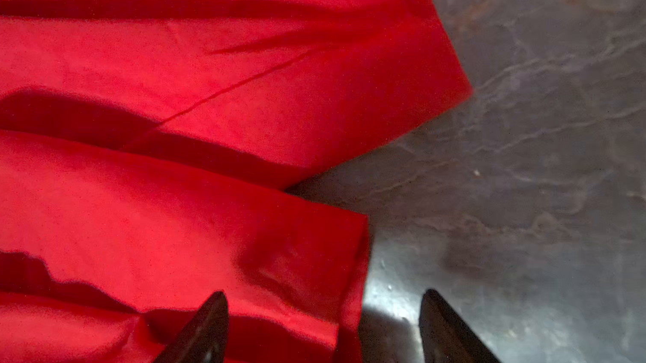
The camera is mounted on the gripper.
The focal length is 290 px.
1. What is the remaining forward travel for the fingers to reach the hem at 359,250?
2.4 cm
2. Tell me which way, left or right, the TCP should go for the hem at 359,250.
Right
